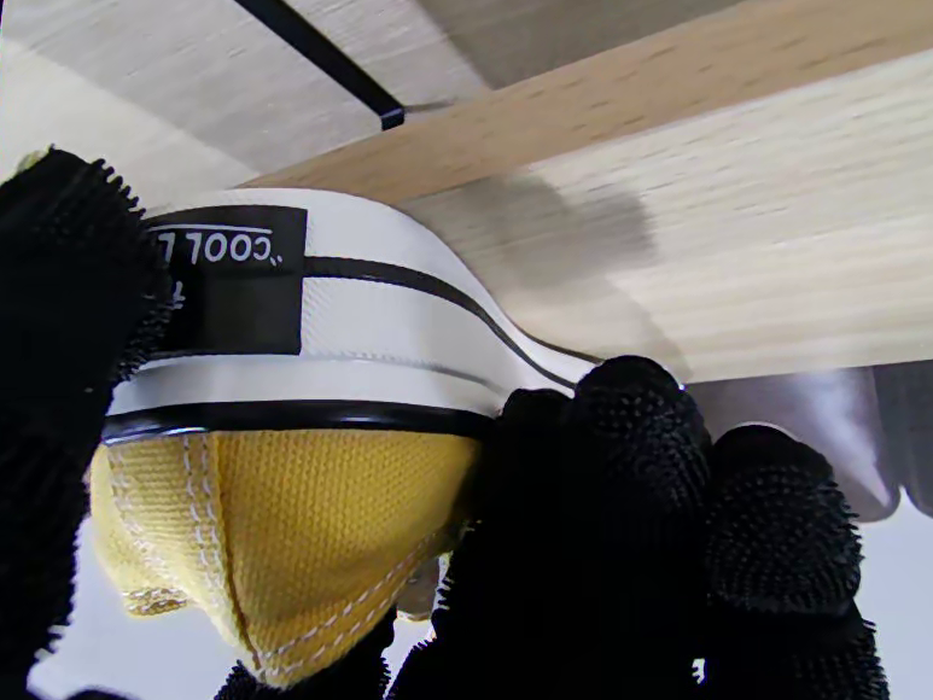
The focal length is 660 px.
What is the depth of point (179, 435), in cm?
8.9
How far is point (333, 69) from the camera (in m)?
0.311
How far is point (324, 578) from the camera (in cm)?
9.3
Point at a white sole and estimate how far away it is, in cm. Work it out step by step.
Location: (412, 360)
Opposite edges: (345, 196), (349, 426)
Size in the image = sqrt((349 - 345)^2 + (426 - 196)^2) = 230 px
Real size: about 3.5 cm
Distance from the camera = focal length * real size / size in the image = 660 * 3.5 / 230 = 10.0 cm
